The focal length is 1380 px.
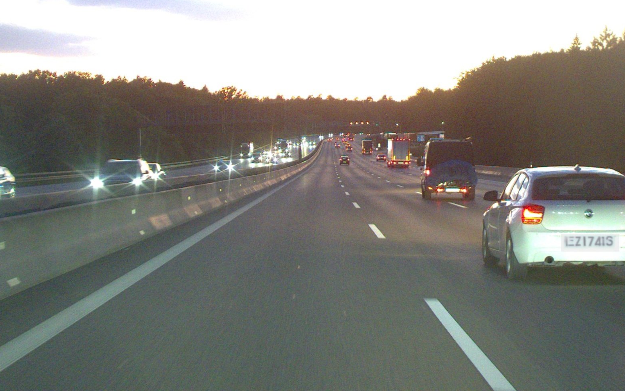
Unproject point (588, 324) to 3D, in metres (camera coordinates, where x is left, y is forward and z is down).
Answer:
(-2.49, 12.41, 1.15)

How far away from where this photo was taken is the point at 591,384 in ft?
29.6

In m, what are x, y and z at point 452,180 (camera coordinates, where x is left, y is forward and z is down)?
(-5.29, 51.82, -0.58)

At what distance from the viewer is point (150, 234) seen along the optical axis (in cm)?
2518

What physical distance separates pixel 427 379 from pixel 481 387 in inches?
18.3

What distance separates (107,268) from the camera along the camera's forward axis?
18436 millimetres

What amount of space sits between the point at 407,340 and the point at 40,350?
294 cm

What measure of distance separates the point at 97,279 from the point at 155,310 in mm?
3430

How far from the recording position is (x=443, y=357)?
33.7 feet

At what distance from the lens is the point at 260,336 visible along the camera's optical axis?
11551 mm

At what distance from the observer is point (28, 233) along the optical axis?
53.7 feet

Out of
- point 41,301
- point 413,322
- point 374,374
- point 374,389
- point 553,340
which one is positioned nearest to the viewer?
point 374,389

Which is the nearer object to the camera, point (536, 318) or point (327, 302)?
point (536, 318)

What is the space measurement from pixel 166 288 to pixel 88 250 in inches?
154

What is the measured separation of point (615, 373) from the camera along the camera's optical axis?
9622 millimetres

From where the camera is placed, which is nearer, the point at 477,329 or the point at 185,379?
the point at 185,379

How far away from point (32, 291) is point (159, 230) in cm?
1125

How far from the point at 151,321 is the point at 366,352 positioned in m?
2.82

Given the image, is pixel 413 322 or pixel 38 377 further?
pixel 413 322

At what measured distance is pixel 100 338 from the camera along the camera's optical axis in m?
11.5

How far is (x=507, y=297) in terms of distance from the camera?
1476 centimetres

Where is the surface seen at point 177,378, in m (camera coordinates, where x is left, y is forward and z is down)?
(0.93, 9.48, 1.25)

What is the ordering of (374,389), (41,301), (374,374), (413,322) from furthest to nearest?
(41,301) > (413,322) > (374,374) > (374,389)
